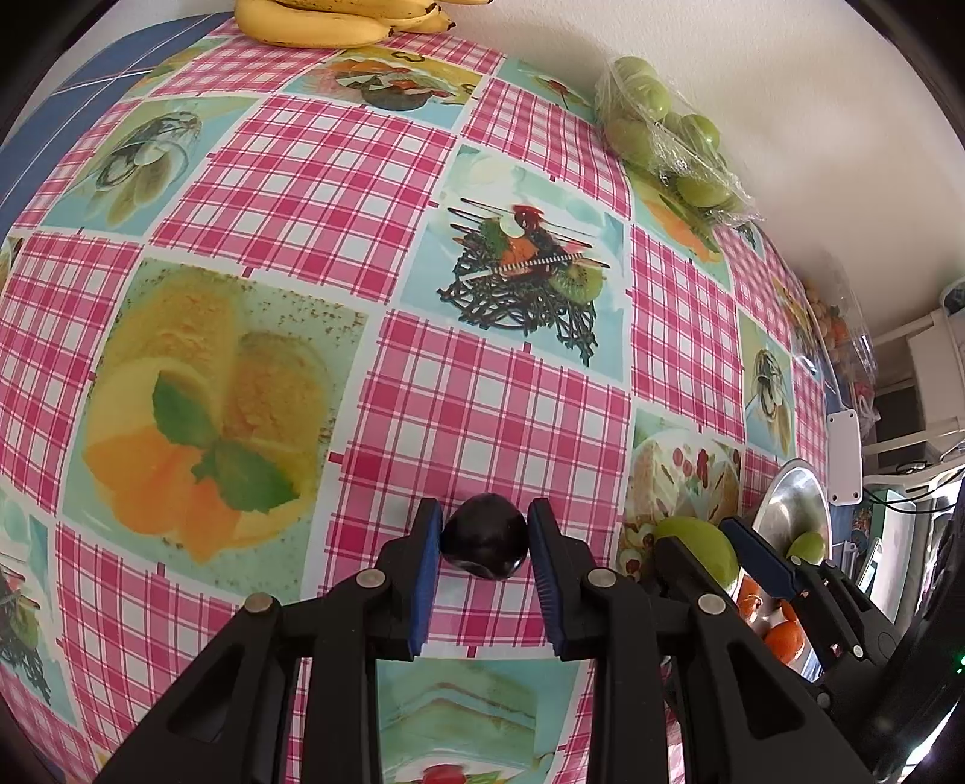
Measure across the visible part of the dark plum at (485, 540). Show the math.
True size ≈ 2.9 cm
Edges: (471, 574), (504, 496)
Size in pixels = √((504 − 471)² + (574 − 496)²) = 85 px
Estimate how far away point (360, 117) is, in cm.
15.4
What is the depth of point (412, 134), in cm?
16.3
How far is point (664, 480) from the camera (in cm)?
17.9
